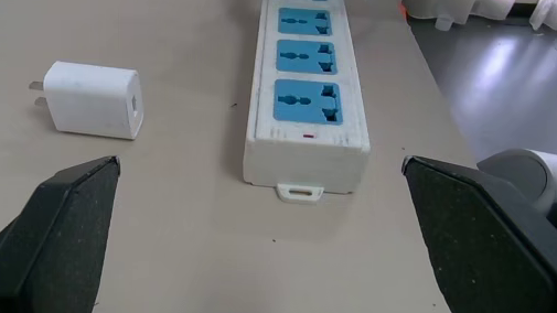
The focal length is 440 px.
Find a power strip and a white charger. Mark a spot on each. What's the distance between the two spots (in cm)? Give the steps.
Power strip: at (306, 149), depth ≈ 19.7 cm
White charger: at (90, 99), depth ≈ 22.5 cm
Offset across the image ≈ 10.9 cm
Depth offset = 22.5 - 19.7 = 2.8 cm
Total distance = sqrt(offset across the image^2 + depth offset^2) = sqrt(10.9^2 + 2.8^2) = 11.3 cm
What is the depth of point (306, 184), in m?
0.210
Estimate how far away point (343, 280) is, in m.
0.180
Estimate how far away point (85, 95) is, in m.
0.224
